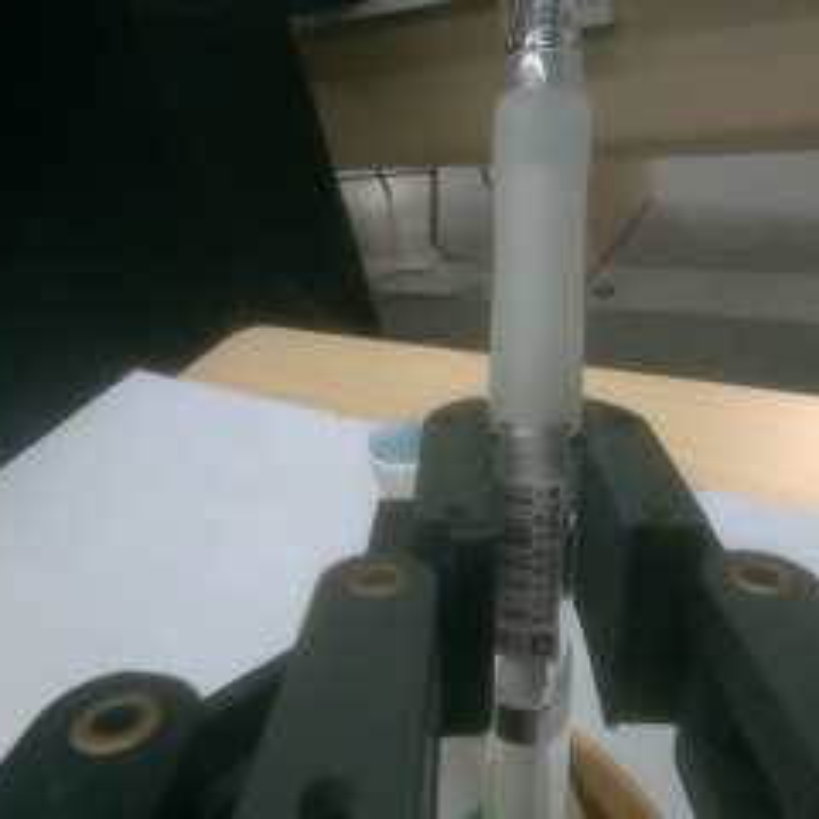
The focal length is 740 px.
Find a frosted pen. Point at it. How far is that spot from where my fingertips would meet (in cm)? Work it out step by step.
Where the fingertips would meet: at (521, 452), depth ~ 11.2 cm
Frosted pen: at (540, 110), depth ~ 8.6 cm
Ahead = object depth - fingertip depth = 8.6 - 11.2 = -2.6 cm
Right of the fingertips ~ 0.0 cm
Down from the fingertips ~ -4.1 cm
Straight-line distance = sqrt(ahead**2 + right**2 + down**2) = sqrt((-2.6)**2 + 0.0**2 + (-4.1)**2) = 4.9 cm
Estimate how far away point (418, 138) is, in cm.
172.8
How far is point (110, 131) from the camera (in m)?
0.884
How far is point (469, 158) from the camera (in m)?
1.691
